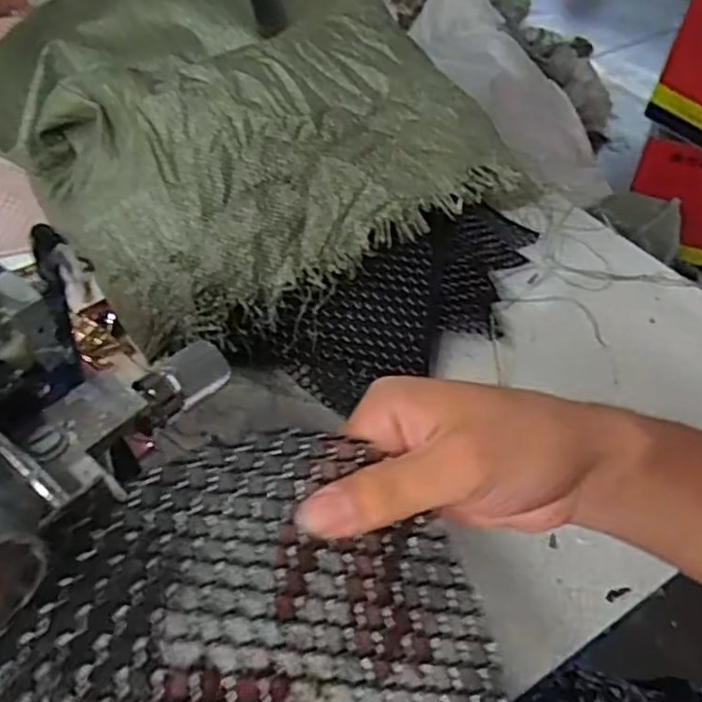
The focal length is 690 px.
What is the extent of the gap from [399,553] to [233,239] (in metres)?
0.32

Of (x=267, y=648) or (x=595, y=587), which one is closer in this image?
(x=267, y=648)

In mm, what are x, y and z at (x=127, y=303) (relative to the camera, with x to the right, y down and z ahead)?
(-170, -36, 517)

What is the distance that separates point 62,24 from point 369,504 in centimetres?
79.1

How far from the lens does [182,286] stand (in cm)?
51.6

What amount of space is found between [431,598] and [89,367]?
379 mm

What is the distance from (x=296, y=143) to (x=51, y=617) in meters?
0.41

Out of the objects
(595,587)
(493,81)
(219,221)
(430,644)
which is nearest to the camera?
(430,644)

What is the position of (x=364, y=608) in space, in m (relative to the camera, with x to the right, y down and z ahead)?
(0.004, 0.089, 0.245)

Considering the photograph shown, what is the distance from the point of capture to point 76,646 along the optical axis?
206mm

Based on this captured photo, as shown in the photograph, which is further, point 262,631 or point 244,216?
point 244,216

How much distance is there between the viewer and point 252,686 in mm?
218

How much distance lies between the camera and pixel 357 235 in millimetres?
530

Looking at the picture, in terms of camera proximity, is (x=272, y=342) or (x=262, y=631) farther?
(x=272, y=342)

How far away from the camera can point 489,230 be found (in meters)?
0.64

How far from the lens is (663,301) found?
2.032 feet

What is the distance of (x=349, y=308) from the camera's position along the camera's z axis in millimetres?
551

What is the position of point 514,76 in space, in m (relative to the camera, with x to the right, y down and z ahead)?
(0.337, -0.567, 1.422)

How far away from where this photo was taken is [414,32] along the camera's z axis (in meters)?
1.68

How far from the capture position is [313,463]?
254mm

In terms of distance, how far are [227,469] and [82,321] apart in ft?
1.21

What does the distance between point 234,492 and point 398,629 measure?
0.07 metres

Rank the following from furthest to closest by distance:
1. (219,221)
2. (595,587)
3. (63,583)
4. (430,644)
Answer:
1. (219,221)
2. (595,587)
3. (430,644)
4. (63,583)
